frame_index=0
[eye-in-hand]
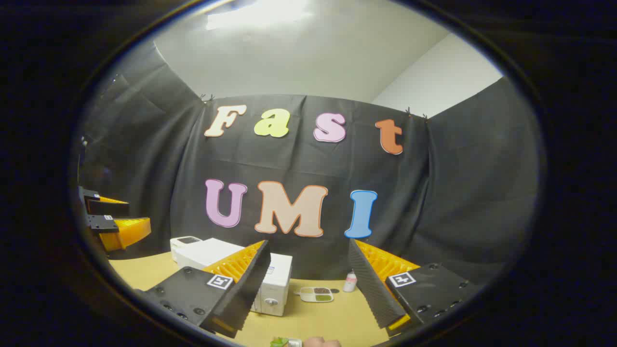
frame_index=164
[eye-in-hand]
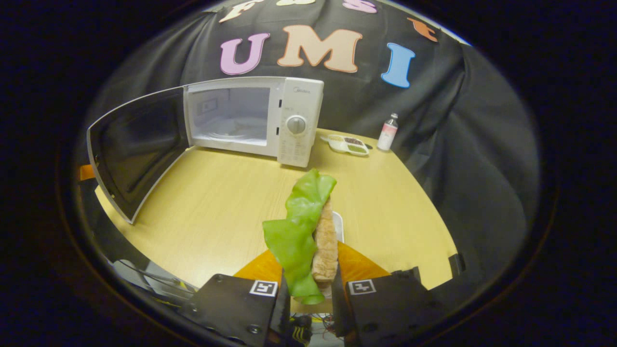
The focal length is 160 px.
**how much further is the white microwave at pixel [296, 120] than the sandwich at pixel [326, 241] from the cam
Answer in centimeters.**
21.1 cm

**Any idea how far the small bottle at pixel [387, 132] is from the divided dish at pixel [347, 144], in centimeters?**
18.8 cm

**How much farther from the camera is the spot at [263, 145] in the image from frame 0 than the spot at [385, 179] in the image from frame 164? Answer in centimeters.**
41.5 cm

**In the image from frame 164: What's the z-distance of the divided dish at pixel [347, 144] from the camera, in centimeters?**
59.0 cm

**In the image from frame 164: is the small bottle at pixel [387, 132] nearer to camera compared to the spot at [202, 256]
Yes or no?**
no

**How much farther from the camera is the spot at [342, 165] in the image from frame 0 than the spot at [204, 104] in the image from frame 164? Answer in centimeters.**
48.7 cm

